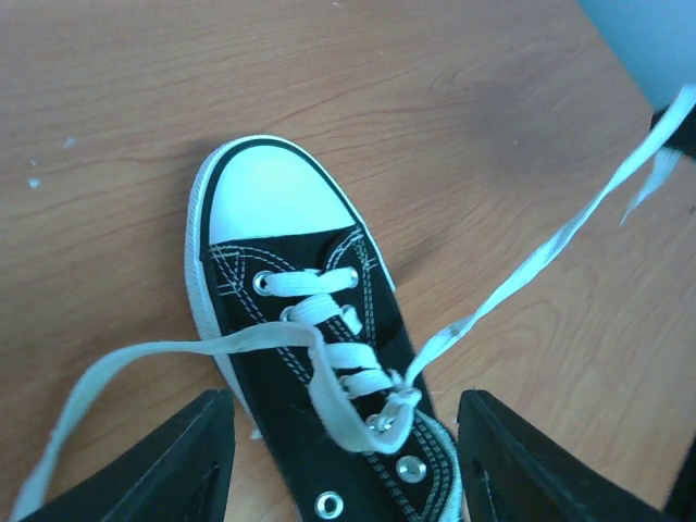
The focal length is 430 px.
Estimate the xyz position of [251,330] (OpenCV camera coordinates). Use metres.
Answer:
(-0.033, 0.024, 0.153)

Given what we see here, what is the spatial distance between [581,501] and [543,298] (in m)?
0.25

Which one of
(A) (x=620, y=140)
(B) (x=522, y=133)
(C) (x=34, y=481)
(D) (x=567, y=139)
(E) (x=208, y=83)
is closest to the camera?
(C) (x=34, y=481)

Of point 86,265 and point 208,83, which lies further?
point 208,83

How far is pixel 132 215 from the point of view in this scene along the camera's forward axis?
0.19 m

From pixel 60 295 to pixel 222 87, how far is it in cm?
13.7

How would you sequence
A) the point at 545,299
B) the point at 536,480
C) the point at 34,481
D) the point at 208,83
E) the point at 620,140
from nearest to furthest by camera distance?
the point at 536,480 → the point at 34,481 → the point at 208,83 → the point at 545,299 → the point at 620,140

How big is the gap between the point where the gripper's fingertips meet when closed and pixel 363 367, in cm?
5.8

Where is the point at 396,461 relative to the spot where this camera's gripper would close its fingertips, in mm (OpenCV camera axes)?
(18, 36, 55)

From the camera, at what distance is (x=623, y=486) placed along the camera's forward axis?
0.849ft

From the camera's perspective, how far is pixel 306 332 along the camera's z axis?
0.15 m

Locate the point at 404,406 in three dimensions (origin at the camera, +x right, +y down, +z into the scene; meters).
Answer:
(0.020, 0.048, 0.142)

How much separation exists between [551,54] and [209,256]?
0.42 metres

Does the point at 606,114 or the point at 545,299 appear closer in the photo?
the point at 545,299

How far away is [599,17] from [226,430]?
67.6cm

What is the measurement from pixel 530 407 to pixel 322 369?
0.17m

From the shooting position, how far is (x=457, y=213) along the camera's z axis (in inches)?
11.00

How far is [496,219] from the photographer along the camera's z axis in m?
0.29

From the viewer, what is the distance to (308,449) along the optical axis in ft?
0.50

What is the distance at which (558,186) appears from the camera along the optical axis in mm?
342

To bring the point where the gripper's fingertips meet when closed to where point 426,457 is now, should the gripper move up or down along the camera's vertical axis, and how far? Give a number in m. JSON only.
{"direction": "down", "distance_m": 0.032}

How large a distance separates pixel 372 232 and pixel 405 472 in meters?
0.13

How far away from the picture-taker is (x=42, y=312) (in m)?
0.16

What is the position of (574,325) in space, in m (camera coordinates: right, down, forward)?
(0.159, 0.043, 0.291)

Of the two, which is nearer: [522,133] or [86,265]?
[86,265]

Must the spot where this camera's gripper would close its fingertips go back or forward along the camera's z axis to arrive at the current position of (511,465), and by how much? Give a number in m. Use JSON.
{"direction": "back", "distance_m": 0.027}

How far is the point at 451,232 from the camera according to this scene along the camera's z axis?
271 mm
